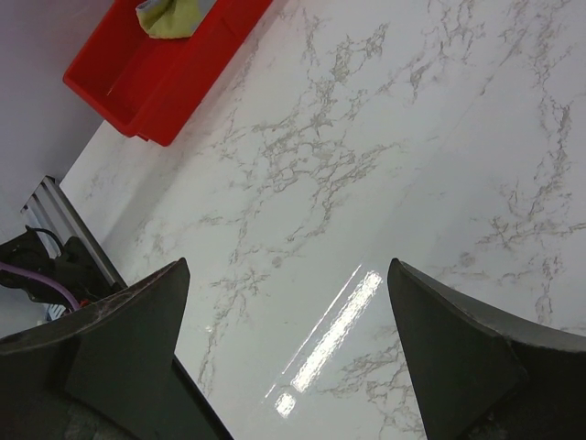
Measured from the camera, the surface at column 341, row 223 is 38 centimeters away.
The range from the camera to the surface at column 357, row 68 is 44 centimeters.
The 3D distance between the surface at column 506, row 28 and the surface at column 352, row 121 comes to 18 centimeters.
The vector from the surface at column 249, row 171 to the surface at column 341, row 223 has a length of 15 centimeters.
In this image, the surface at column 249, row 171 is behind the surface at column 375, row 302 by roughly 13 centimeters.
The surface at column 79, row 403 and the surface at column 357, row 68 are 45 centimeters apart.
